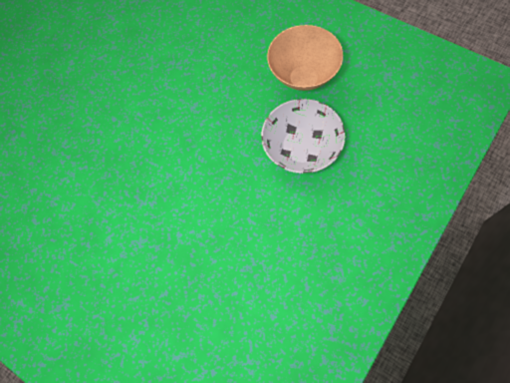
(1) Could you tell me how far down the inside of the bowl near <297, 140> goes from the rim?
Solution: 4.3cm.
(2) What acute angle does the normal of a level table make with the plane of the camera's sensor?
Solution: 69 degrees.
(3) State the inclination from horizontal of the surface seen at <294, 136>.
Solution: 2 degrees.
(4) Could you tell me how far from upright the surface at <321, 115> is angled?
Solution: 41 degrees.
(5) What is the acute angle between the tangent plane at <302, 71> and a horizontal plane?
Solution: 2 degrees.
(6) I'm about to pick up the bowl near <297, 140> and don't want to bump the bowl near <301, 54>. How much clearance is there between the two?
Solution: 1.8cm.
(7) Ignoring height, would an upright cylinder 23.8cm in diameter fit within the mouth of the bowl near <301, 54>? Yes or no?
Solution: No.
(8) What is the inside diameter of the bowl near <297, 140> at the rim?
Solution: 15.4cm.
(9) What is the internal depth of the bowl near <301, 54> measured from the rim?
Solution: 7.3cm.
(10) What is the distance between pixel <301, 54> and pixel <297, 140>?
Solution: 19.5cm.
